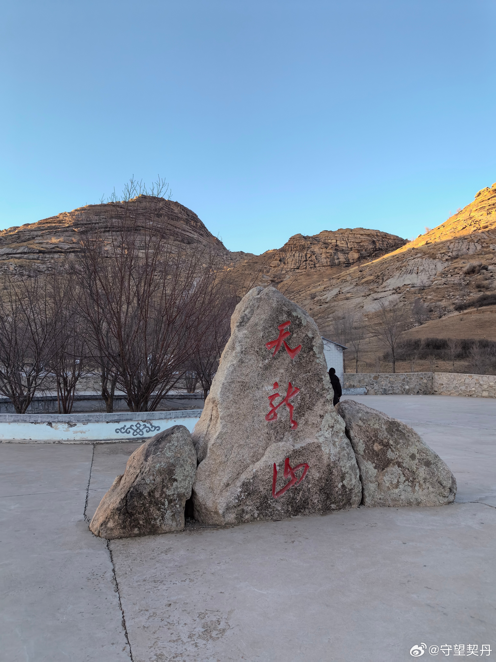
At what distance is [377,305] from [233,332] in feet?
173

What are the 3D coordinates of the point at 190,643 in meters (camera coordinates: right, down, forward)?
(-0.31, 1.71, 2.34)

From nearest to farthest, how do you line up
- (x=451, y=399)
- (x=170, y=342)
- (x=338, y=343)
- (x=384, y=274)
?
(x=170, y=342) → (x=451, y=399) → (x=338, y=343) → (x=384, y=274)

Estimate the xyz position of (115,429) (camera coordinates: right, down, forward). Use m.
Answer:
(-2.73, 2.02, 8.82)

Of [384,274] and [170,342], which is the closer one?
[170,342]

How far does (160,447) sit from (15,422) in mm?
5875

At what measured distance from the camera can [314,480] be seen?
440 cm

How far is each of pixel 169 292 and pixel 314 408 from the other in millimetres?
6503

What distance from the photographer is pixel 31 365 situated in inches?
449

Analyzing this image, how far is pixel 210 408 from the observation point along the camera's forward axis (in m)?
4.66

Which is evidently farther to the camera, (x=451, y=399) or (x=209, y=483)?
(x=451, y=399)

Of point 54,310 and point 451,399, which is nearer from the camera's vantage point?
point 54,310

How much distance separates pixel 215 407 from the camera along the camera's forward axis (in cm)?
455

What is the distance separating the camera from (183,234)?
1098 centimetres

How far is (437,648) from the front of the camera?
229 cm

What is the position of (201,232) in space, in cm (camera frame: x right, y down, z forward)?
(-135, -288, 1245)

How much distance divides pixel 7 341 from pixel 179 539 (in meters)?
9.23

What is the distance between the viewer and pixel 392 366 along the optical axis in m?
32.7

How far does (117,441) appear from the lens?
8.80 m

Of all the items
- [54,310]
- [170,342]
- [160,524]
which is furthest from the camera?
[54,310]

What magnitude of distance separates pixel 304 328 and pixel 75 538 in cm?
299

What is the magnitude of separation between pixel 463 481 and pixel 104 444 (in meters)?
6.52

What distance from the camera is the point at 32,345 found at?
11.3 meters
